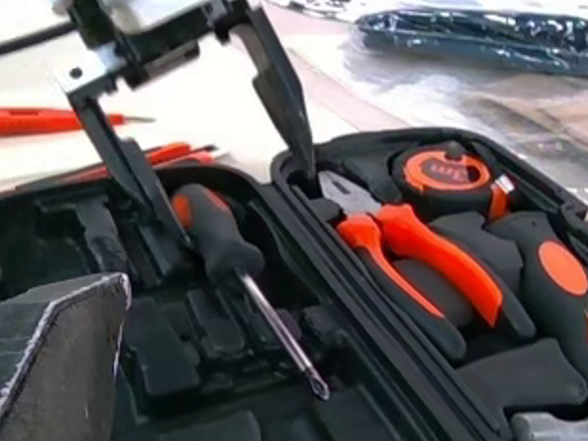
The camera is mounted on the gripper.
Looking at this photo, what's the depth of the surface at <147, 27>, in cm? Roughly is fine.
27 cm
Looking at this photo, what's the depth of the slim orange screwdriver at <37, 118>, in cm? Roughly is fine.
46 cm
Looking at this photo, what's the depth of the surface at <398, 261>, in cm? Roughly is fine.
34 cm
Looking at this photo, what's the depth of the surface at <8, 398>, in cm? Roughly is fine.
6 cm
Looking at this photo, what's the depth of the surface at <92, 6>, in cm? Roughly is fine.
29 cm
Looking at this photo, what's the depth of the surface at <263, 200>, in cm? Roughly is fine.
35 cm
